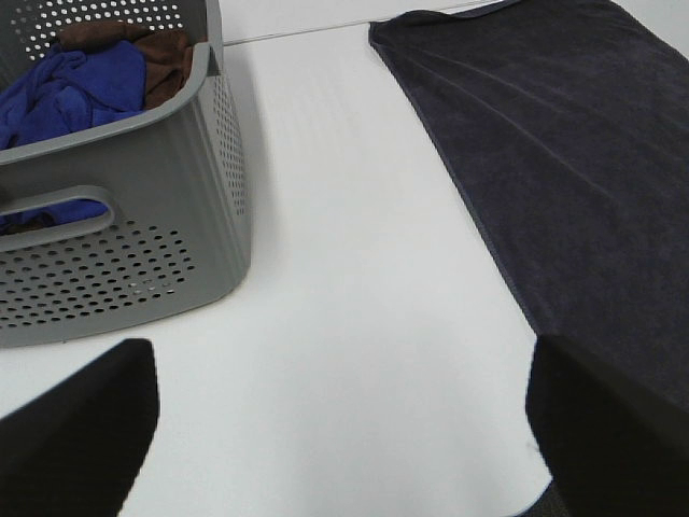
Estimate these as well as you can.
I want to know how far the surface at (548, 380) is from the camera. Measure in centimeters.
11.1 centimeters

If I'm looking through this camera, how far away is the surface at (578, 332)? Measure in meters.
0.394 meters

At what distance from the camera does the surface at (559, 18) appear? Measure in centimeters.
68.6 centimeters

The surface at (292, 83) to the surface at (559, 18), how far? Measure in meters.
0.356 meters

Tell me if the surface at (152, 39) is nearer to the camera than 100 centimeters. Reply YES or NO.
YES

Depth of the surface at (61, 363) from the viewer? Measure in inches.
16.1 inches

